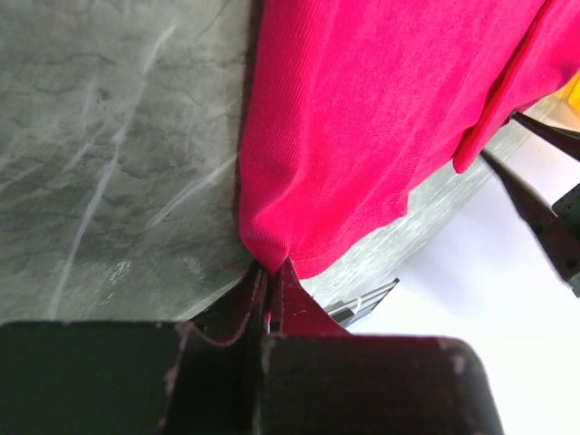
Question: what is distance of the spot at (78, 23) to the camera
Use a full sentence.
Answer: The distance from the camera to the spot at (78, 23) is 51mm.

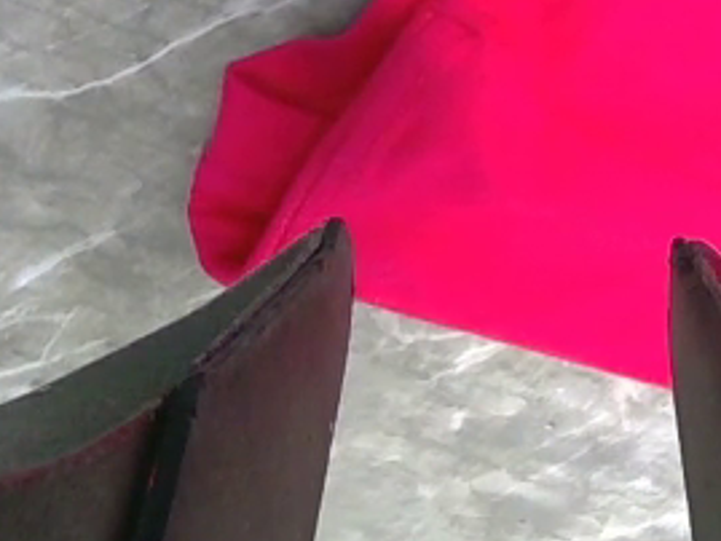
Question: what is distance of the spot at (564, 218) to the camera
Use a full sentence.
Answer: The distance from the camera to the spot at (564, 218) is 292mm.

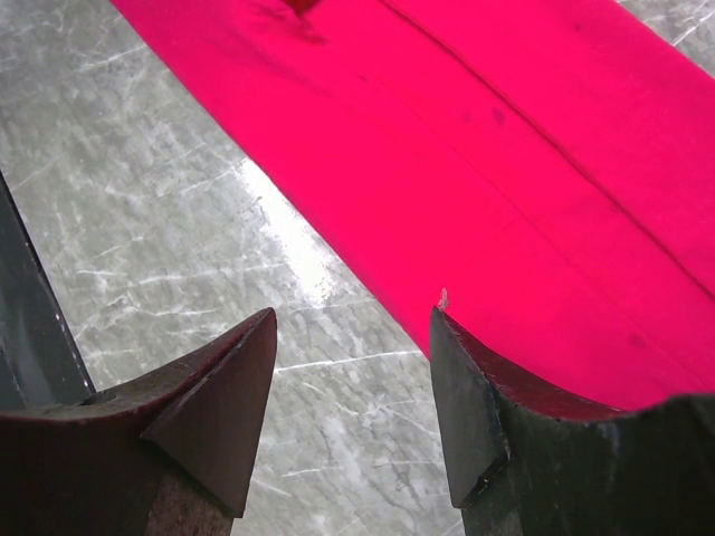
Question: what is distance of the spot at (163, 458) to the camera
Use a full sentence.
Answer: The distance from the camera to the spot at (163, 458) is 69mm.

